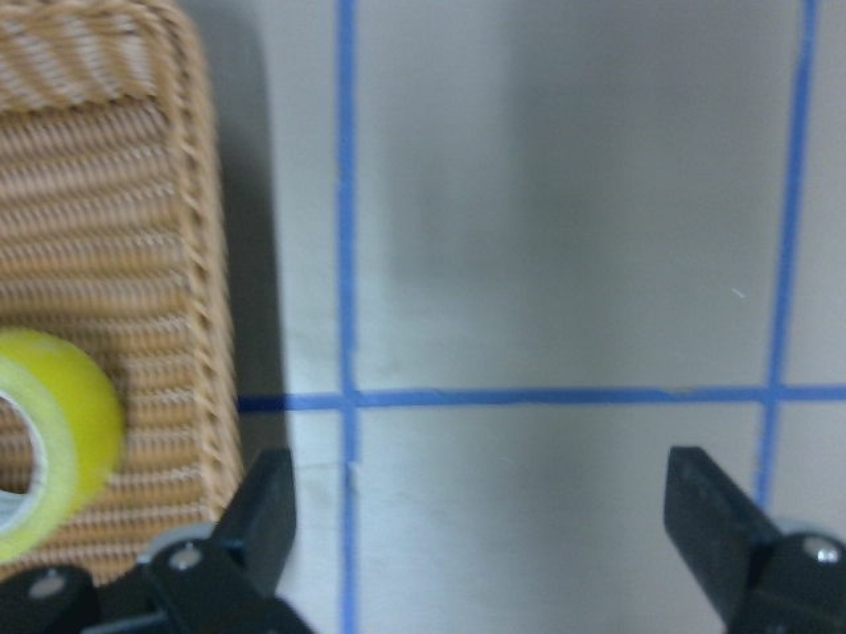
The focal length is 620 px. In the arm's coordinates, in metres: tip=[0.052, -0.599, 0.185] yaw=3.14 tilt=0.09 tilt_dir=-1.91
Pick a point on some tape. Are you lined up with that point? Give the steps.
Tape: pixel (62, 396)
Spot straight below the gripper: (451, 343)
Offset right in the picture: about -0.197 m
Offset up in the picture: about -0.017 m
Picture right, in the arm's axes = (cos(yaw), sin(yaw)) = (cos(3.14), sin(3.14)) = (-1.000, 0.002)
Picture up, in the arm's axes = (-sin(yaw), cos(yaw)) = (-0.002, -1.000)
Move = offset right * picture right + offset up * picture up = -0.197 * (-1.000, 0.002) + (-0.017) * (-0.002, -1.000) = (0.197, 0.017) m
Goal = tip + move = (0.052, -0.599) + (0.197, 0.017) = (0.249, -0.582) m
Length of the move = sqrt(0.197^2 + 0.017^2) = 0.198 m
Lined up (within 0.02 m)? 0.198 >= 0.02, so no
